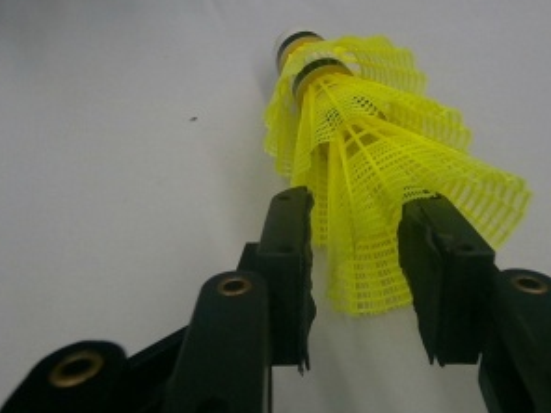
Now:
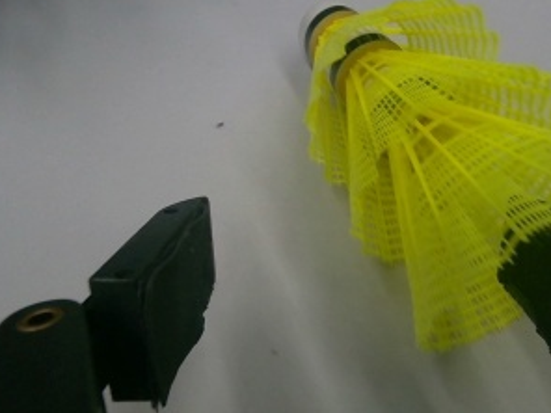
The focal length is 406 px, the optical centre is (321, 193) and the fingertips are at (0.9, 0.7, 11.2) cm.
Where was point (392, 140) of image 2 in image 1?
[331, 143]
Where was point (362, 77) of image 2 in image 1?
[316, 91]
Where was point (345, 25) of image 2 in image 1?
[311, 48]
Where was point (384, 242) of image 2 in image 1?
[316, 221]
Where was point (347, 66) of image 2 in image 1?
[307, 81]
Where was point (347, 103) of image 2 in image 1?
[302, 111]
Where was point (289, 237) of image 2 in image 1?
[239, 219]
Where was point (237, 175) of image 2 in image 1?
[201, 163]
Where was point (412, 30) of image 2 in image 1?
[364, 61]
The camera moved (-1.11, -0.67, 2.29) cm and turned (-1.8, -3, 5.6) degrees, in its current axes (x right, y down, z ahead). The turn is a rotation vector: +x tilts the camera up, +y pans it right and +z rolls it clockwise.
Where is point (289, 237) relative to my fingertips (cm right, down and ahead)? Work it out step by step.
Same point in image 1: (239, 219)
Lens distortion: small
With the camera's turn undone = (239, 219) rotated by (1.8, 3, -5.6) degrees = (263, 213)
Parallax in x = 263 - 289 = -26 px
Pixels from centre = 263 - 321 = -58 px
Depth = (focal length · move right - pixels from centre · move ahead) / parallax = (406 · (-1.11) - (-58) · 2.29) / (-26) = (-450.66 - (-132.82)) / (-26) = -317.84 / (-26) = 12.2 cm
Right of the camera = (x - centre x) · depth / focal length = (289 - 321) · 12.2 / 406 = -1.0 cm
Down from the camera = (y - centre y) · depth / focal length = (237 - 193) · 12.2 / 406 = 1.3 cm
From the fingertips = (right, down, depth) - fingertips = (-1.0, 1.3, 12.2) - (0.9, 0.7, 11.2) = (-1.9, 0.6, 1.0) cm
If I closed now, would that point be between the fingertips? maybe
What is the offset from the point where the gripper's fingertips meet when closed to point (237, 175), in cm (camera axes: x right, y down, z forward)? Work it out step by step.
Same point in image 1: (201, 163)
Lens distortion: small
With the camera's turn undone = (201, 163) rotated by (1.8, 3, -5.6) degrees = (221, 161)
Parallax in x = 221 - 237 = -16 px
Pixels from centre = 221 - 321 = -100 px
Depth = (focal length · move right - pixels from centre · move ahead) / parallax = (406 · (-1.11) - (-100) · 2.29) / (-16) = (-450.66 - (-229)) / (-16) = -221.66 / (-16) = 13.9 cm
Right of the camera = (x - centre x) · depth / focal length = (237 - 321) · 13.9 / 406 = -2.9 cm
Down from the camera = (y - centre y) · depth / focal length = (175 - 193) · 13.9 / 406 = -0.6 cm
From the fingertips = (right, down, depth) - fingertips = (-2.9, -0.6, 13.9) - (0.9, 0.7, 11.2) = (-3.8, -1.3, 2.7) cm
If I closed now, would that point be between the fingertips? no
